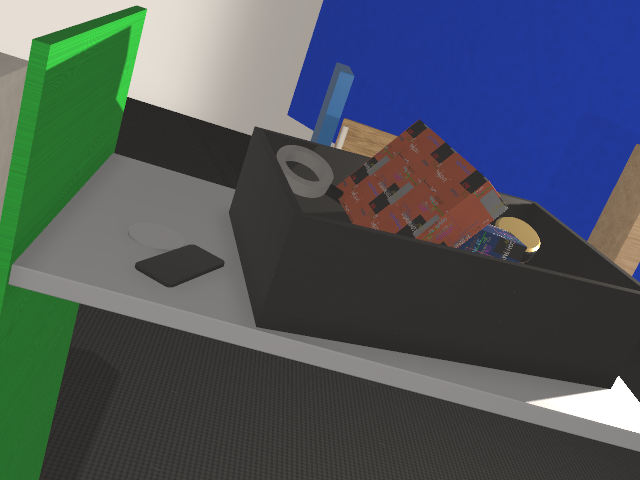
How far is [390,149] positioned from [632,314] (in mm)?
471

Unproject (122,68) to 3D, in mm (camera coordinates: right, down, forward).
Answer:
(-347, -301, 1232)

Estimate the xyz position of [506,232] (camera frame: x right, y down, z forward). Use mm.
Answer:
(298, -12, 1122)

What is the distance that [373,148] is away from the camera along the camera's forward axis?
3.060 meters

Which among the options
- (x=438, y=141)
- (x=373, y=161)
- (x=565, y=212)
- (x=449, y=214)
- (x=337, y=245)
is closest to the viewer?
(x=337, y=245)

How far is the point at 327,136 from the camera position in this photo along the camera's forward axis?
135.62 inches

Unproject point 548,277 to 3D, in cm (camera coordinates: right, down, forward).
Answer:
(32.9, 5.4, 101.2)

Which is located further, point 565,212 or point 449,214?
point 565,212

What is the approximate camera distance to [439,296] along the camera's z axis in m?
0.986

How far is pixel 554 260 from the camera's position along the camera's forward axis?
1.313 m

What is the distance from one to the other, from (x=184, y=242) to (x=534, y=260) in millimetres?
686

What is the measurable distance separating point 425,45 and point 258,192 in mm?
4879

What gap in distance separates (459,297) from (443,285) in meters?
0.034

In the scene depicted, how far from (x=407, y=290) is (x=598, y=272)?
1.378 ft

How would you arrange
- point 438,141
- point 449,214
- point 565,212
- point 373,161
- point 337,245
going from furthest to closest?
point 565,212 → point 373,161 → point 438,141 → point 449,214 → point 337,245

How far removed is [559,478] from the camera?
2600 millimetres

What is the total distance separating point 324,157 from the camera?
1.277 metres

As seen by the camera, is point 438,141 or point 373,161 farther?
point 373,161

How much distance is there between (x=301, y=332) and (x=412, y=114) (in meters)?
4.991

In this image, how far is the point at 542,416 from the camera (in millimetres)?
1006

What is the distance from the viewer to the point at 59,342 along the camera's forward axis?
141.5 cm

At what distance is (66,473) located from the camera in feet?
6.098
